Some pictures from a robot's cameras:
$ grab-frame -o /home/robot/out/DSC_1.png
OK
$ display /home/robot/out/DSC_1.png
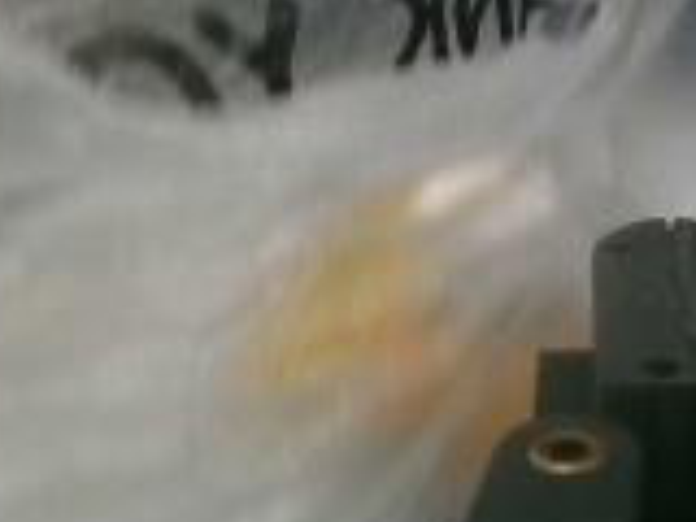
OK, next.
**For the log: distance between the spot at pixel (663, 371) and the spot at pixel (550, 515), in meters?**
0.024 metres

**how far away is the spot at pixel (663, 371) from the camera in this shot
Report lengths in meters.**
0.080 metres

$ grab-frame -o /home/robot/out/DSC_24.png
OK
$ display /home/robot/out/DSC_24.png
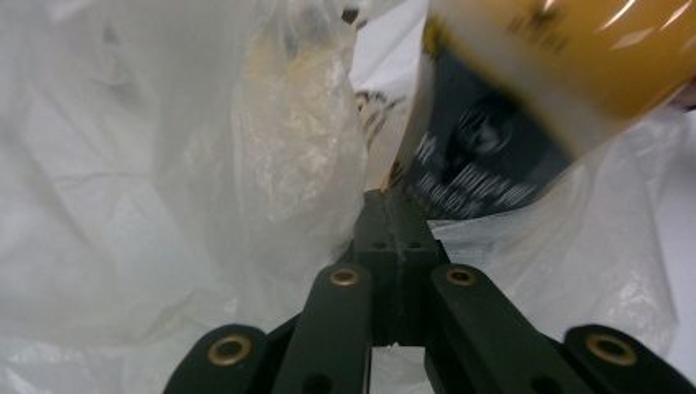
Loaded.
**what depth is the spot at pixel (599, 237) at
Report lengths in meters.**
0.184 metres

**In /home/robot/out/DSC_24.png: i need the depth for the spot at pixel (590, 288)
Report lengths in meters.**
0.172 metres

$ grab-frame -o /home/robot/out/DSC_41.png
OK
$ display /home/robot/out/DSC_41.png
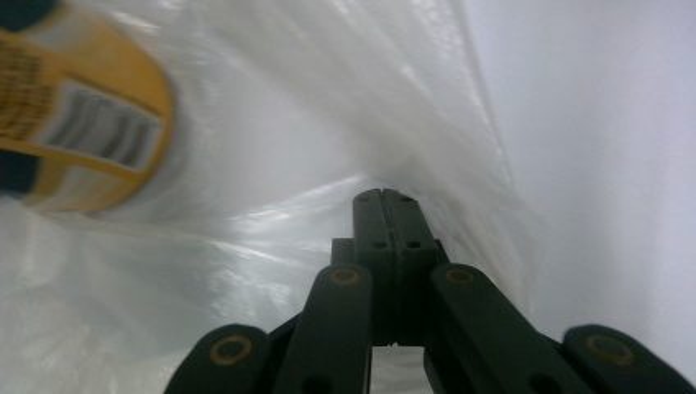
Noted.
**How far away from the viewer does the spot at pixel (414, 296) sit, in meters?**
0.078 metres

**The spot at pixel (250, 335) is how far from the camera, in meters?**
0.059 metres

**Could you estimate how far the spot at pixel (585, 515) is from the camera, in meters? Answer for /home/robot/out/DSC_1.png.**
0.062 metres

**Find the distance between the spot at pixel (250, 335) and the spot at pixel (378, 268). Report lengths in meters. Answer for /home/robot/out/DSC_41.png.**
0.031 metres

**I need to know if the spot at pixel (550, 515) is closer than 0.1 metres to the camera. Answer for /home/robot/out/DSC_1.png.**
yes

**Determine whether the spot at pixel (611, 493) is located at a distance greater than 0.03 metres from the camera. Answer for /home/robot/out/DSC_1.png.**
yes

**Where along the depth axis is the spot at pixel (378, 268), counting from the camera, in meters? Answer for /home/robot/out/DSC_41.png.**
0.078 metres

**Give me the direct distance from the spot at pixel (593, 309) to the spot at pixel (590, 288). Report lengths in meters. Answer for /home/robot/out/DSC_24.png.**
0.010 metres

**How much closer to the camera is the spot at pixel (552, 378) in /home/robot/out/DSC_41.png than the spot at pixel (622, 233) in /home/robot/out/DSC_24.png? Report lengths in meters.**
0.139 metres

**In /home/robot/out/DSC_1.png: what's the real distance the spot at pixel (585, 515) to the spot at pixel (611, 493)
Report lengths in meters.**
0.003 metres

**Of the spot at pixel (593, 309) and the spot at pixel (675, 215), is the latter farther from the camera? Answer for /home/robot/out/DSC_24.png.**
yes

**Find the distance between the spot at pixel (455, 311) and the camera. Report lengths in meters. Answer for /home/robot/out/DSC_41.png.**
0.062 metres

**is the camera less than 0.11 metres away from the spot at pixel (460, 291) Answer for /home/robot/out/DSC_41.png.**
yes

